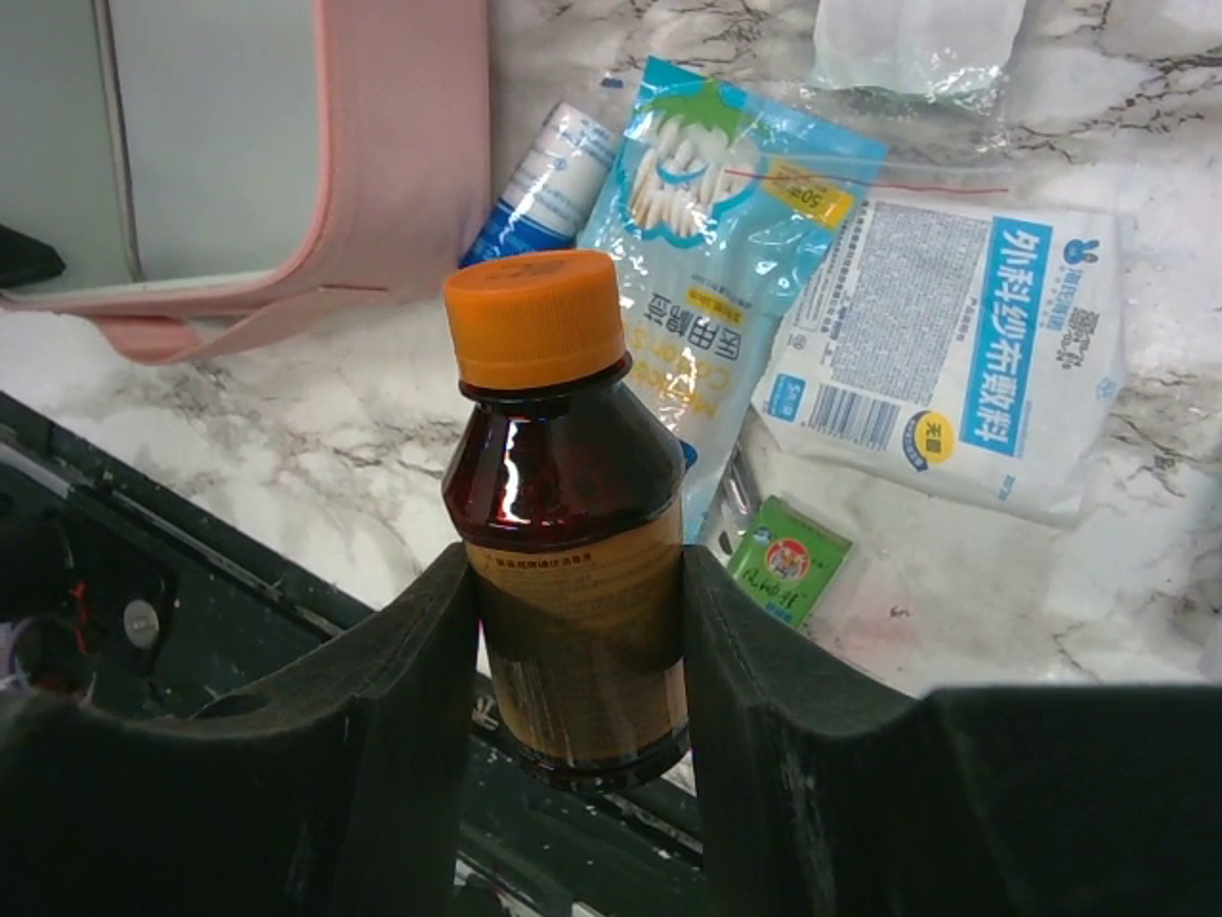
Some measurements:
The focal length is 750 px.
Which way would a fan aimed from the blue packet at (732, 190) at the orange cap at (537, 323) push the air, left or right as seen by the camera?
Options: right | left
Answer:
left
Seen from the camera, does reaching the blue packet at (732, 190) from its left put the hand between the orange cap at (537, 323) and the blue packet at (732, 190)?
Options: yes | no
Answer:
yes
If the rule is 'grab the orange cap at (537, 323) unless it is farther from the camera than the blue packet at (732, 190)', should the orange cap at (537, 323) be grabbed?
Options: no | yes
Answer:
yes
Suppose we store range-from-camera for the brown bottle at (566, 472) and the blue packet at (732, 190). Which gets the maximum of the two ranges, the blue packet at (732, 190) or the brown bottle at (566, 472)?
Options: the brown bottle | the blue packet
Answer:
the blue packet
